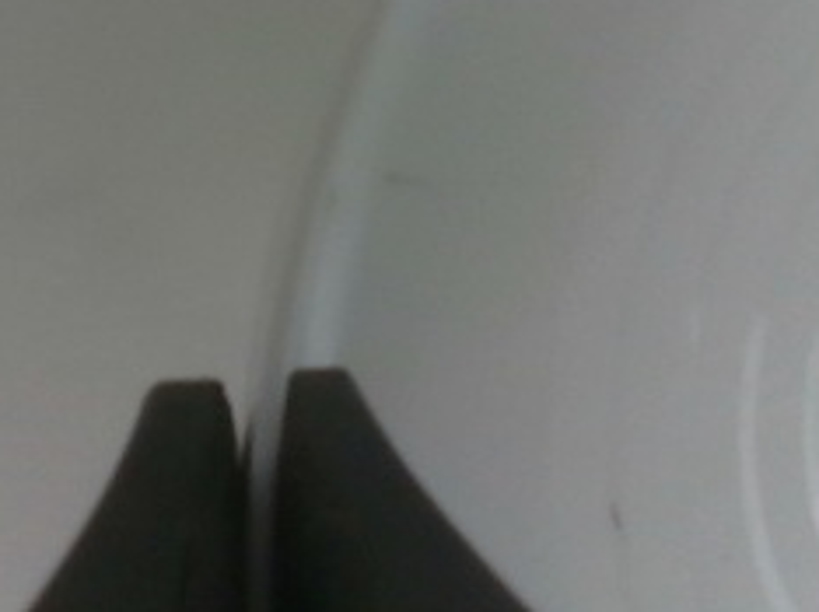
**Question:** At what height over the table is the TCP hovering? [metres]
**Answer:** 0.099 metres.

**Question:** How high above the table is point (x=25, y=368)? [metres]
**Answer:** 0.000 metres.

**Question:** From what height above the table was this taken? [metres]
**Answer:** 0.212 metres.

